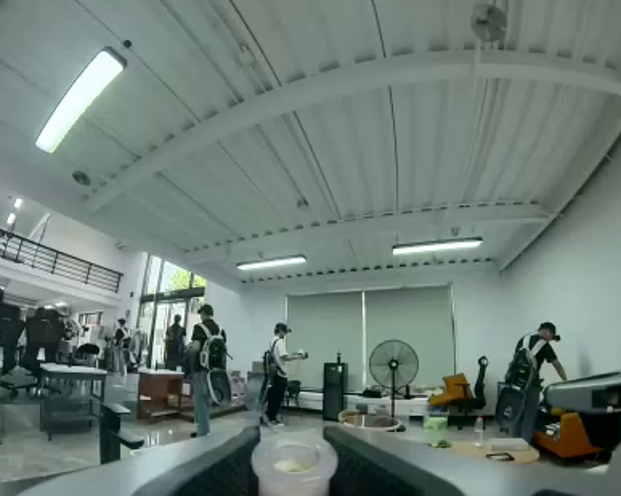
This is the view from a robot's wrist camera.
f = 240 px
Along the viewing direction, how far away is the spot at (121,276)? 571.8 cm
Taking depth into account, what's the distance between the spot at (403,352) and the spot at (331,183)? 290.4 cm
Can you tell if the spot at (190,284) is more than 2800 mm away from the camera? yes
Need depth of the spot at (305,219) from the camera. 341.6 cm
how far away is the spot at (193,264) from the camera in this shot 449.0 cm
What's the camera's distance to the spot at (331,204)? 311.4 cm
